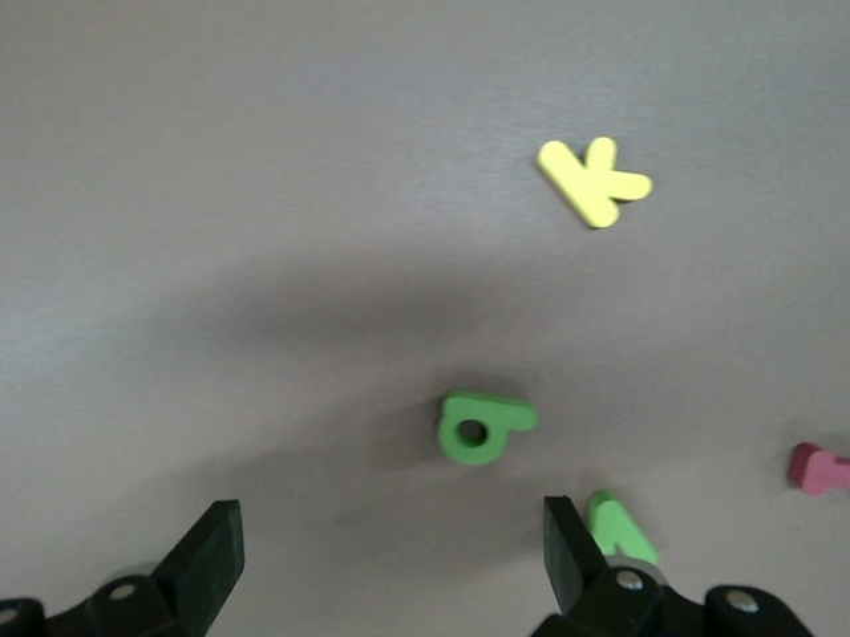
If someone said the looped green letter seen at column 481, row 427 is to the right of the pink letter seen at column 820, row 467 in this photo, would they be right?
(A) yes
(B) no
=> (B) no
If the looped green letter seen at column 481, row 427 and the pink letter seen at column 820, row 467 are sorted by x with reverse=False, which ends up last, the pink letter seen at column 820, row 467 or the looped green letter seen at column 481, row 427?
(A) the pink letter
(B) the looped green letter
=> (A) the pink letter
